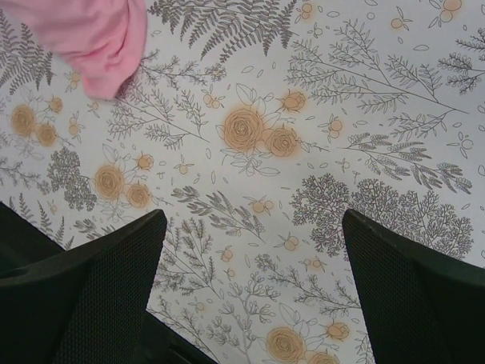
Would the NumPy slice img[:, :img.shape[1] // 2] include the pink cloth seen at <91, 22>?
Yes
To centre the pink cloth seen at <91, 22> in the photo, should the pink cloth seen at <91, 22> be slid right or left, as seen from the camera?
Right
